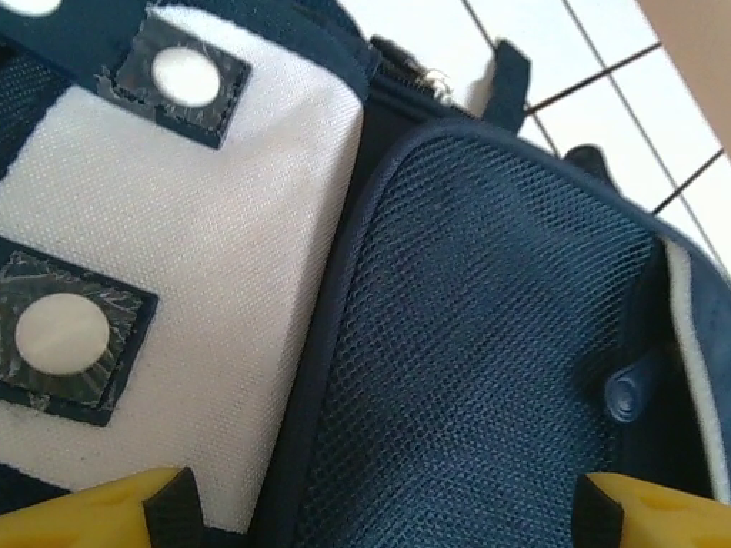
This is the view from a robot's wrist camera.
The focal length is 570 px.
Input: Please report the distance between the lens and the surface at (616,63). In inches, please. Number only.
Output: 16.2
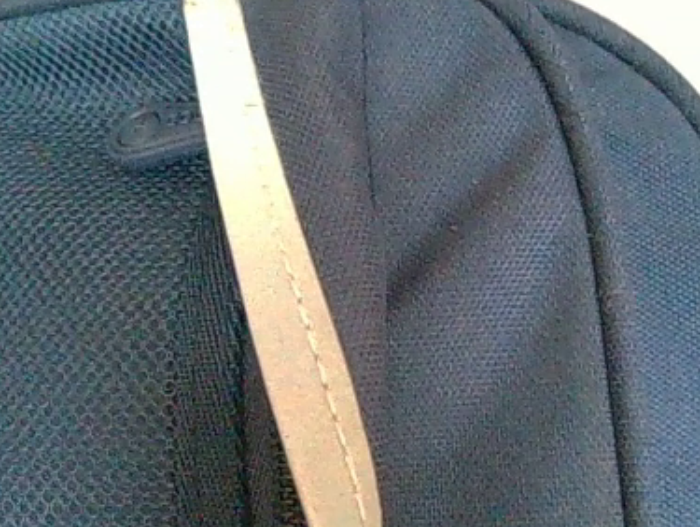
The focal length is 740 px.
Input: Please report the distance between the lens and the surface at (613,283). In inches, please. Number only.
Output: 4.6
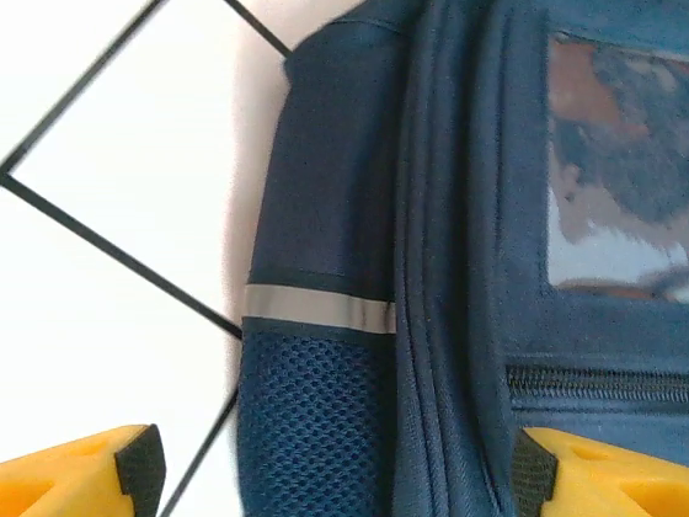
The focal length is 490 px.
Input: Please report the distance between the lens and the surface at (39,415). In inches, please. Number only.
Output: 5.5
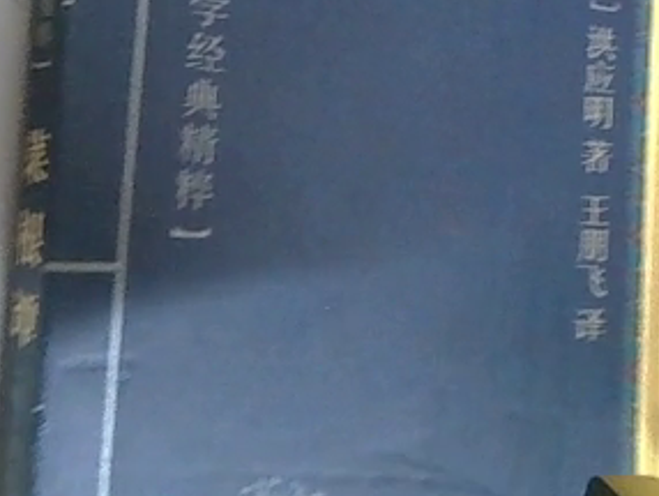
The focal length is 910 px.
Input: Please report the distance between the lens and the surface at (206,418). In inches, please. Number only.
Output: 4.3
